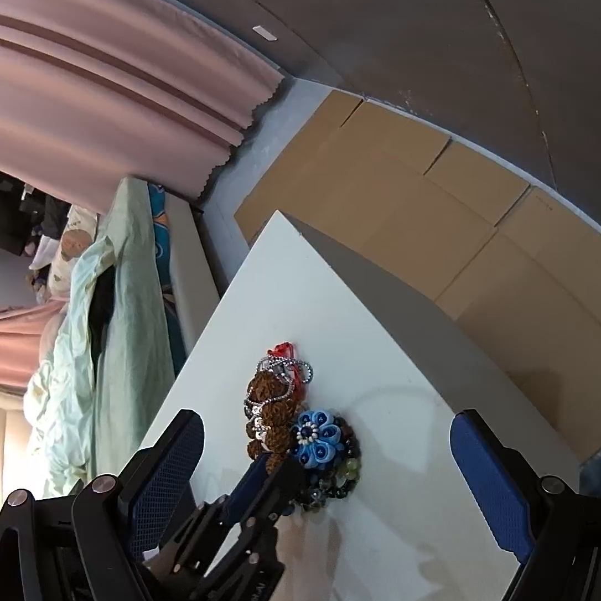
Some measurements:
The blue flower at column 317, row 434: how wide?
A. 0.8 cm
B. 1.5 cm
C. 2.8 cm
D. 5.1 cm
C. 2.8 cm
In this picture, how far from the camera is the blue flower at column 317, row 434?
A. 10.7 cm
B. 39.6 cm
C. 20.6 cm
C. 20.6 cm
